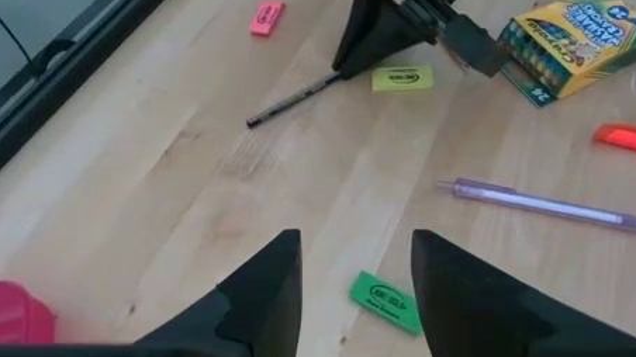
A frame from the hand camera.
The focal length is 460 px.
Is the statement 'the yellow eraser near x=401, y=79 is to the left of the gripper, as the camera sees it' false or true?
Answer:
false
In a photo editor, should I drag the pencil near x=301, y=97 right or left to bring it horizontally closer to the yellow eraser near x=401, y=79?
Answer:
right
